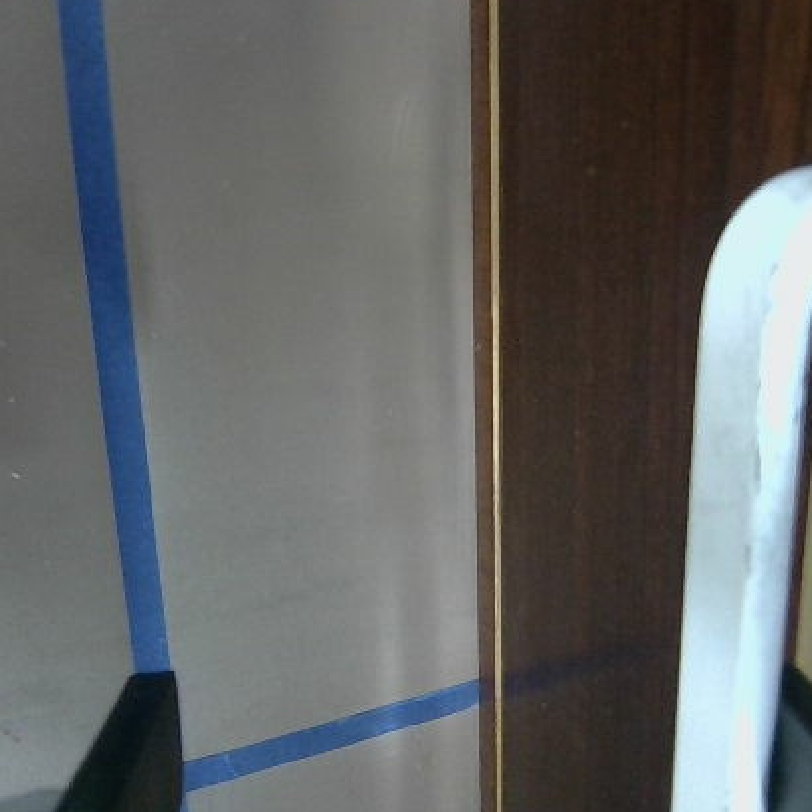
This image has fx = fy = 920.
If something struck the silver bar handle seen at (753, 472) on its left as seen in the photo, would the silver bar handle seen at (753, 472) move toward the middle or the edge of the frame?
the edge

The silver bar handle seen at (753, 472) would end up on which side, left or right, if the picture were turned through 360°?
right

